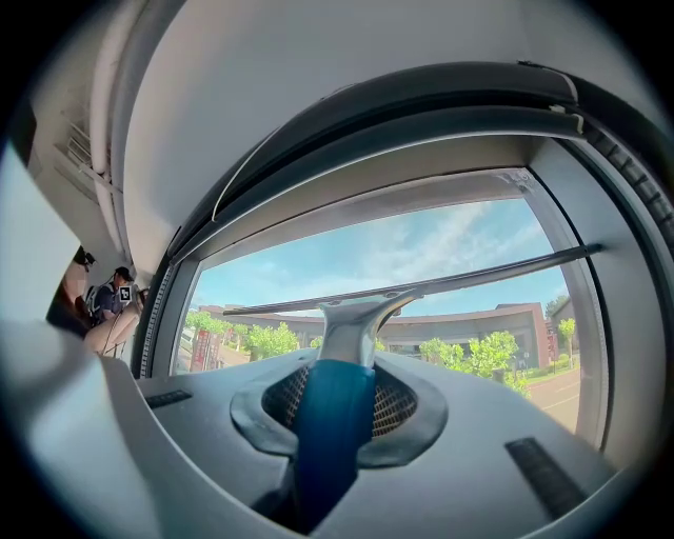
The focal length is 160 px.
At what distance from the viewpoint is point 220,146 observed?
0.18 meters

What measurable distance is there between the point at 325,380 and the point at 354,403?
0.73 inches

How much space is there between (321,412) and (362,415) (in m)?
0.02

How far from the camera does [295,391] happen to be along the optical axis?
70 millimetres

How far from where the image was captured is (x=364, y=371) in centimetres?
7.5

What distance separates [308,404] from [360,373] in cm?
3.2

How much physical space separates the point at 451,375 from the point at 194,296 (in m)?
0.64

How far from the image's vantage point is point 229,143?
18.0 cm

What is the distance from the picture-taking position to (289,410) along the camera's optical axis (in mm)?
65

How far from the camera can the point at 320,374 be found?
0.07 metres

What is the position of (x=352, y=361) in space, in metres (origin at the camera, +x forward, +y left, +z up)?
(0.079, -0.006, -0.049)

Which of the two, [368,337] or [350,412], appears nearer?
[350,412]

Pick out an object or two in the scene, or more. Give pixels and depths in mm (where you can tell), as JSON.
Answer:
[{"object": "squeegee", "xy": [349, 315], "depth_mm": 99}, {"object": "blue handle", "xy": [331, 421]}]

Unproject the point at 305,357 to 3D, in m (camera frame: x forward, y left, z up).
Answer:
(0.084, 0.020, -0.049)

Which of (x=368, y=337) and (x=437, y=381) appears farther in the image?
(x=368, y=337)

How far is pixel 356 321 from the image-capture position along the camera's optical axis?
0.09 m

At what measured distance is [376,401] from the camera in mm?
74
